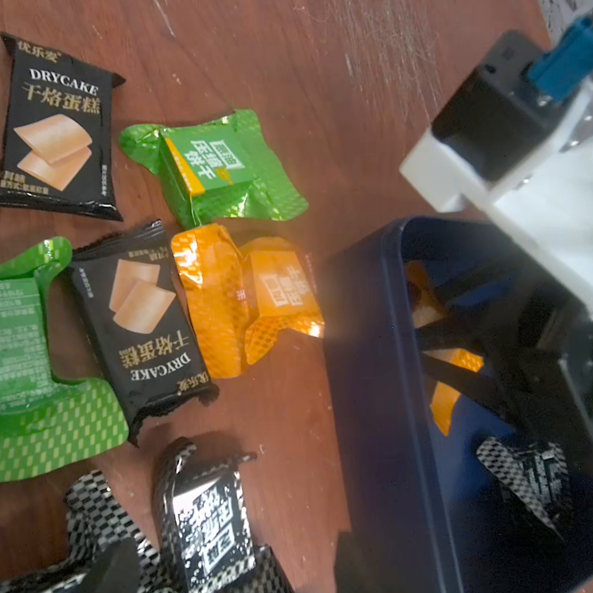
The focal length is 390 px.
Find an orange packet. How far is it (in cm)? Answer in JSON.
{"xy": [250, 286], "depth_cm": 19.0}
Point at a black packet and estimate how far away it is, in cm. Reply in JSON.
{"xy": [57, 144], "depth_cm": 16.7}
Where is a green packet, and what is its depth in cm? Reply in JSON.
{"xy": [215, 166], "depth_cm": 19.4}
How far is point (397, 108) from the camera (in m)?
0.30
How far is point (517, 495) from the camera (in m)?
0.25
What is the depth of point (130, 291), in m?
0.17
